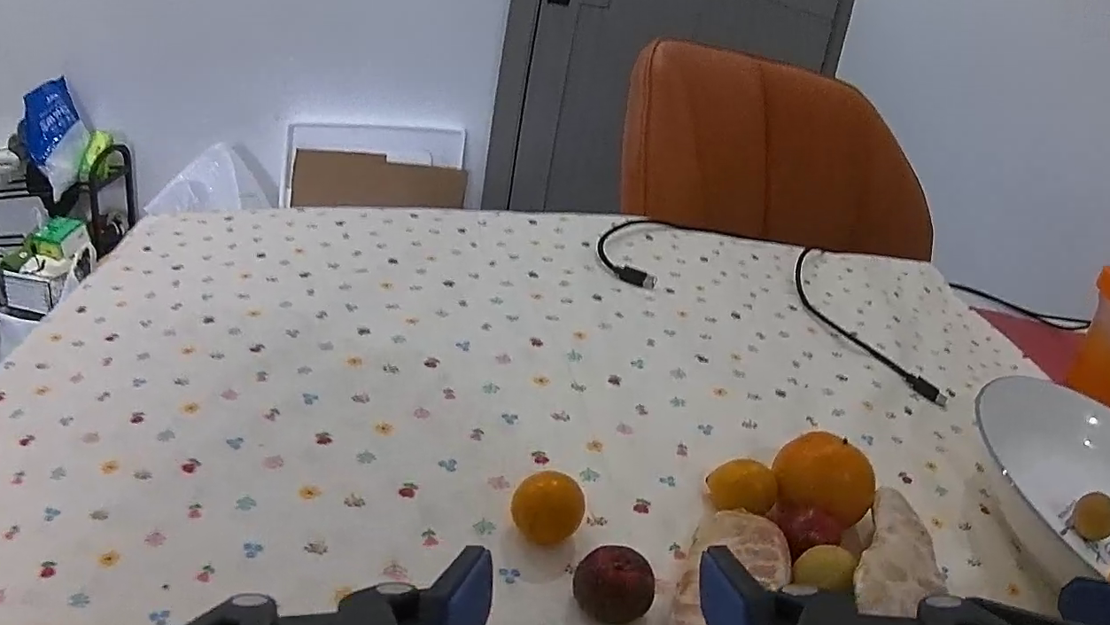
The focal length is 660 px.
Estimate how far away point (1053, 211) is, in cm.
92.4
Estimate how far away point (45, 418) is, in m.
0.217
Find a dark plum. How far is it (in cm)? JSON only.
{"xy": [614, 584], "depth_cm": 19.9}
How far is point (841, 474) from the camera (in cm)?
24.4
